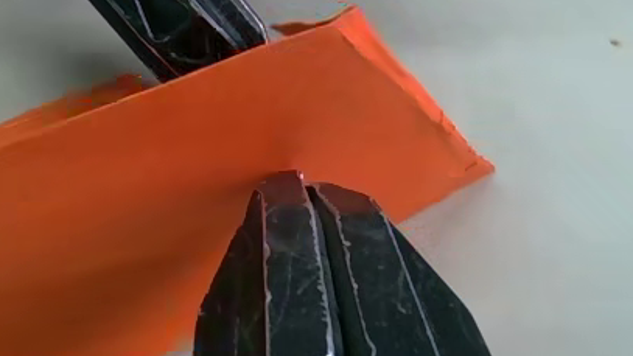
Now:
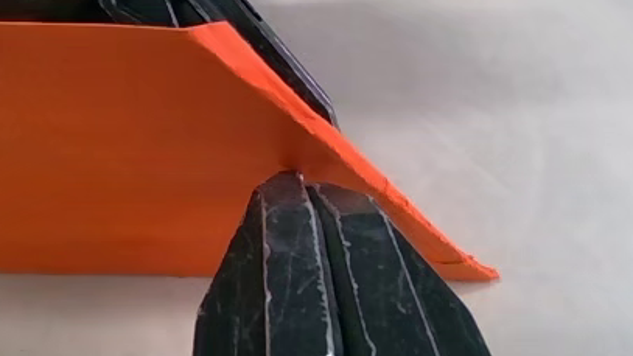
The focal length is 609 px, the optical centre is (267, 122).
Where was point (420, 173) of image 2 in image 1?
hidden
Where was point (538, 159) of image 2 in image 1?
[459, 106]
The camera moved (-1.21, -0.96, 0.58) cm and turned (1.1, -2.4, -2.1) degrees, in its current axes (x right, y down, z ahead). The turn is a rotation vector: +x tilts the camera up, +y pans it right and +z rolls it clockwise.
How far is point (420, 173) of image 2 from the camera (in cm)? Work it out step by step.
Same point in image 1: hidden, so can't triangulate
Depth by eye ≈ 16.0 cm
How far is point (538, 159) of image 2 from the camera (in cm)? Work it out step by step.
Same point in image 1: (459, 106)
Lens distortion: small
Corrected for the turn = (459, 106) rotated by (-1.1, 2.4, 2.1) degrees = (488, 125)
Shift in x = 488 - 538 = -50 px
Pixels from centre = 488 - 267 = 221 px
Depth = (focal length * move right - pixels from centre * move ahead) / shift = (609 * (-1.21) - 221 * 0.58) / (-50) = (-736.89 - 128.18) / (-50) = -865.07 / (-50) = 17.3 cm
